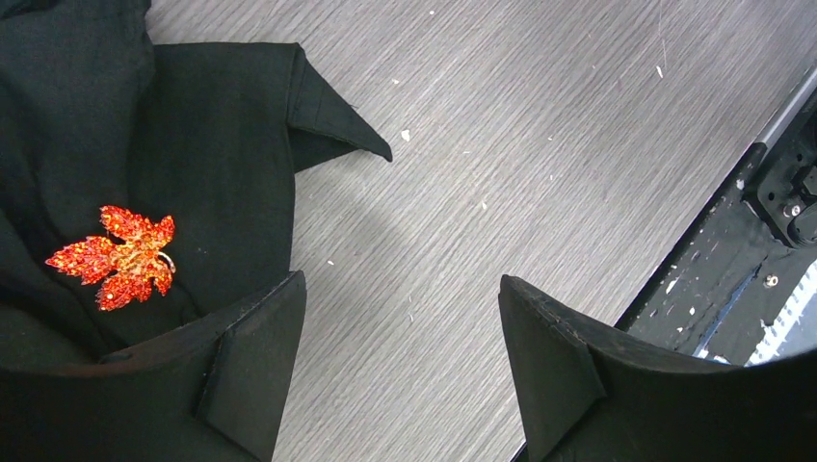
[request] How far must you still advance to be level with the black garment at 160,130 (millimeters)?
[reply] Approximately 73mm.
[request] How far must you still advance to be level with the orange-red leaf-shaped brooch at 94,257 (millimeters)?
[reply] Approximately 22mm.
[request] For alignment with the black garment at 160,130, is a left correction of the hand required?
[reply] Yes.
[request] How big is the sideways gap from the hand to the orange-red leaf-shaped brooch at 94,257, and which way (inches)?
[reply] Left 5.1in.
